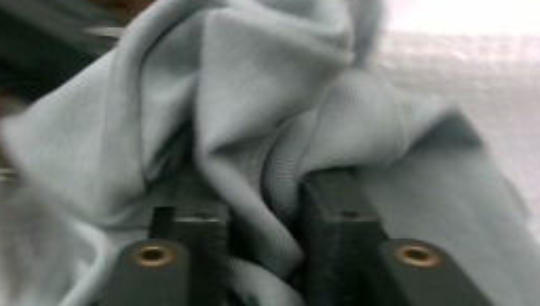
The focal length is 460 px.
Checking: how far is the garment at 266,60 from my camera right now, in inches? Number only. 3.2
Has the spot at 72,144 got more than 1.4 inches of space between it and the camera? yes
